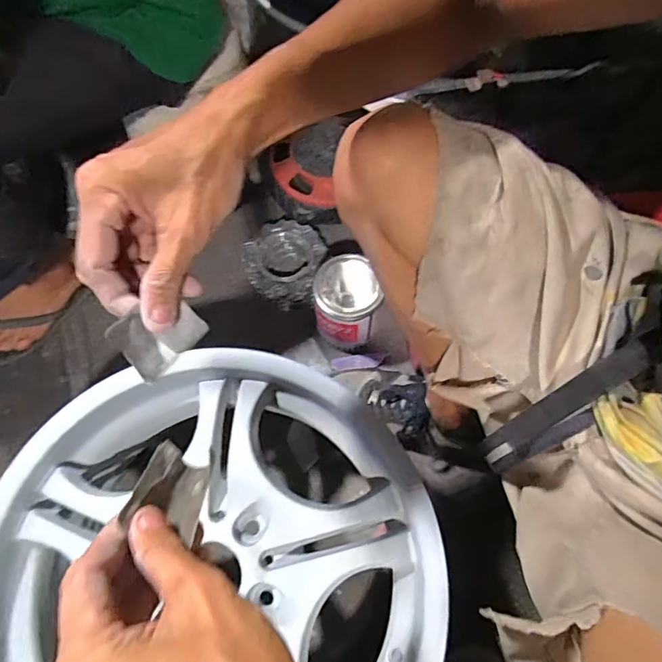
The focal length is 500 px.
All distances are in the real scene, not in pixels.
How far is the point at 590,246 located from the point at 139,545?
40.6 cm

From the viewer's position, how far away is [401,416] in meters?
0.678

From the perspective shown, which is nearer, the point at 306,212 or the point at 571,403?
the point at 571,403

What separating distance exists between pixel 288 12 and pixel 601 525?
2.800 feet

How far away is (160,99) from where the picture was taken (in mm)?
702

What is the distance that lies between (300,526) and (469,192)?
0.354 m

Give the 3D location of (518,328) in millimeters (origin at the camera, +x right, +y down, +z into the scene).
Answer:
(170, -2, 454)

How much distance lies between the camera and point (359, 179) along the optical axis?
0.418 meters

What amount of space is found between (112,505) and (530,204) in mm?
489

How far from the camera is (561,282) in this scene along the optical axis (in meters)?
0.424

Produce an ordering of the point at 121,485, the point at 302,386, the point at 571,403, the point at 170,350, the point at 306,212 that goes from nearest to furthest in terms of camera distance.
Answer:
the point at 170,350 → the point at 571,403 → the point at 302,386 → the point at 121,485 → the point at 306,212

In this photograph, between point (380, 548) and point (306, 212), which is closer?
point (380, 548)

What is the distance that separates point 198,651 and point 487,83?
56.6cm

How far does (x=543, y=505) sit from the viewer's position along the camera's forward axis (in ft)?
1.629

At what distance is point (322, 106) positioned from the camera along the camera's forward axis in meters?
0.348

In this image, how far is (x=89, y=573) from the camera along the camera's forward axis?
0.218m

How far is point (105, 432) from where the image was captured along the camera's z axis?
57.0 cm

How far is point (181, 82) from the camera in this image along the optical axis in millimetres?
676

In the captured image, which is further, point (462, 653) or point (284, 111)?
point (462, 653)

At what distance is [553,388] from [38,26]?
614mm

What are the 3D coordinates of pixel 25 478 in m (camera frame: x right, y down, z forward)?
(-0.313, 0.151, 0.514)

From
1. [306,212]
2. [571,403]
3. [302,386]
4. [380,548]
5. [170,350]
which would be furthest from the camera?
[306,212]

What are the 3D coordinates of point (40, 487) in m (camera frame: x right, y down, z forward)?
(-0.311, 0.168, 0.538)
